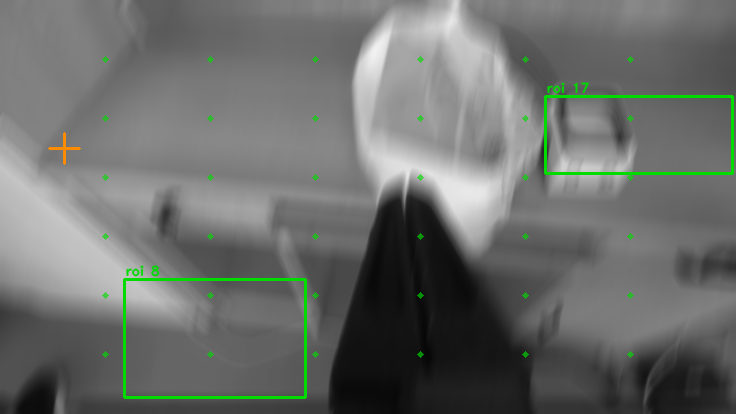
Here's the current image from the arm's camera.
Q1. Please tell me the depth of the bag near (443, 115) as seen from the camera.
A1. 583 mm.

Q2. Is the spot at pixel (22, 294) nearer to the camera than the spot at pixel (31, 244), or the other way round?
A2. The spot at pixel (31, 244).

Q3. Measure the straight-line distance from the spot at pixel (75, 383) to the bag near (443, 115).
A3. 1202 mm.

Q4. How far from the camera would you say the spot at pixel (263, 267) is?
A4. 1109 mm.

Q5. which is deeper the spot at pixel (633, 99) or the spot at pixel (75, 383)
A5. The spot at pixel (75, 383).

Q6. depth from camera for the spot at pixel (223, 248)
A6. 1051 mm.

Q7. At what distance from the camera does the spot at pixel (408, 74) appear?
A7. 609 mm.

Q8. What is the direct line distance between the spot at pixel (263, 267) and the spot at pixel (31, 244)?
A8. 514 mm.

